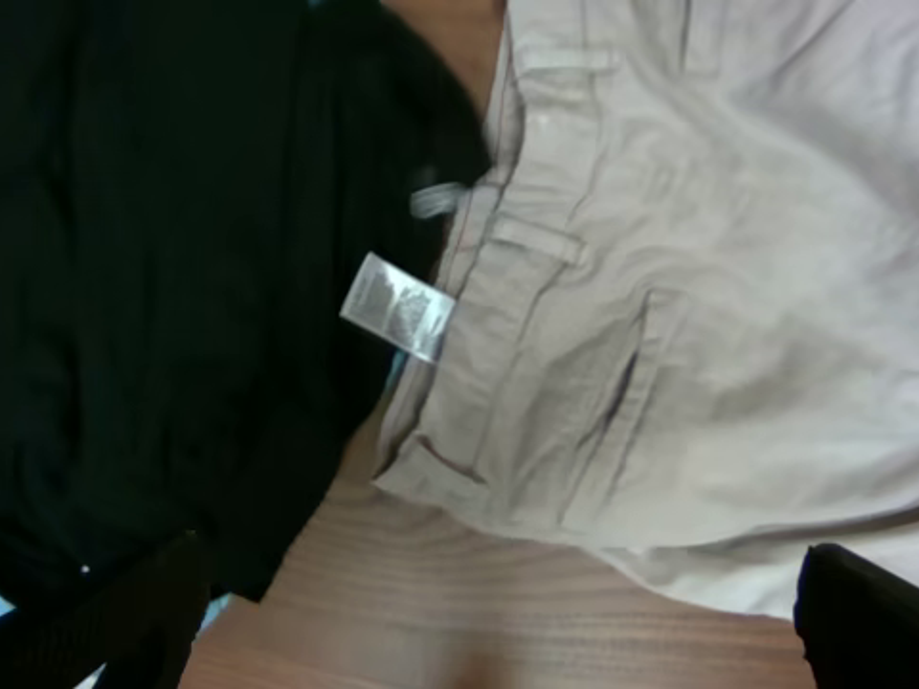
What lateral and vertical jog brings the TCP onto the line toward the black garment at (x=165, y=155)?
7.0 inches to the left, 0.8 inches up
By how much should the gripper move forward to bring its tips level with the black garment at (x=165, y=155)?
10.3 inches
What's the depth to the beige cloth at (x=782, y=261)?
13.5 inches
how much left or right till im lined up with the beige cloth
6.0 inches to the right
